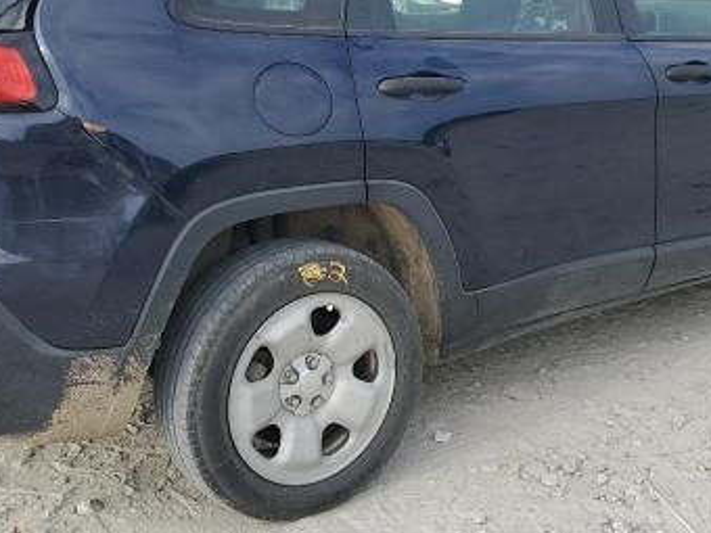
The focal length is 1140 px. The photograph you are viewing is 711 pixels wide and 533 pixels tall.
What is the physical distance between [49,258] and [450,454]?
4.64 feet

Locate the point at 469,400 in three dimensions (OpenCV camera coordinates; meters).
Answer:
(0.38, 0.45, 3.87)

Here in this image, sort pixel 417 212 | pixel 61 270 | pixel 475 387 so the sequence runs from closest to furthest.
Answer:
pixel 61 270 → pixel 417 212 → pixel 475 387

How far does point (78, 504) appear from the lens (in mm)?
3267

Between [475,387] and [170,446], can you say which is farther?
[475,387]

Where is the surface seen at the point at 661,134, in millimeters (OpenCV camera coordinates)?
(994, -427, 3673)

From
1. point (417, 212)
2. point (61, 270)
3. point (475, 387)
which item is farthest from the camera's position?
point (475, 387)

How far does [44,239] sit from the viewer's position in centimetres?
267

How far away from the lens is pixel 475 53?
129 inches

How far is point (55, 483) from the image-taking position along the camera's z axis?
3.39 meters

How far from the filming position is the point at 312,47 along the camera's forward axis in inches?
118

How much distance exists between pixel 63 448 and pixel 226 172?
4.10ft

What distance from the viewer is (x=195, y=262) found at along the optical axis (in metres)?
2.92

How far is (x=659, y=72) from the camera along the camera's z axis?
366 cm

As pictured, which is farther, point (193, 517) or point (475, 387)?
point (475, 387)

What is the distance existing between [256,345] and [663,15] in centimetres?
189

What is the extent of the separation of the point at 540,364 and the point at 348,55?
1598 millimetres

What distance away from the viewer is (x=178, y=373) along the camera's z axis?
2883 millimetres

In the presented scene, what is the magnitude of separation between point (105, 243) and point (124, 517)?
0.89m

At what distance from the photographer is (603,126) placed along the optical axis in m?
3.51

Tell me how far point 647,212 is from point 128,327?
1.78 meters

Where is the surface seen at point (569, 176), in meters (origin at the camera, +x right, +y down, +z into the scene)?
(0.65, -0.27, 3.46)
